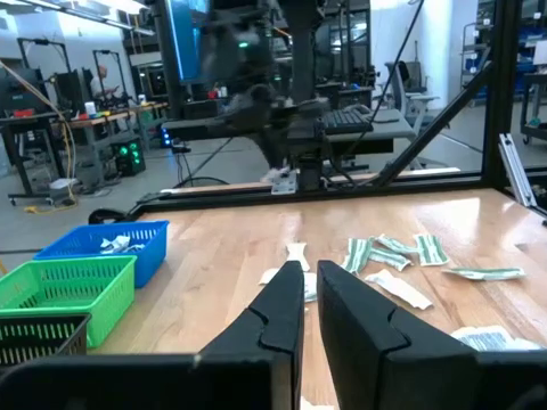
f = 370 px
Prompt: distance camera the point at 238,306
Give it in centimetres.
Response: The depth is 42.4 centimetres.

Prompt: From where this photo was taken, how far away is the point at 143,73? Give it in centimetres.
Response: That's 403.2 centimetres.

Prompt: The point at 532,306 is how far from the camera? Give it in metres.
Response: It's roughly 0.372 metres from the lens.

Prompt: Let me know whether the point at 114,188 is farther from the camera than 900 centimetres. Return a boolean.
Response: false

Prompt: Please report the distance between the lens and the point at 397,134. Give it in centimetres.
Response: The camera is 102.7 centimetres from the point at 397,134.

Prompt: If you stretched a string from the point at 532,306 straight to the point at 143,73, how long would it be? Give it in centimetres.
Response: Estimated: 431.8 centimetres.

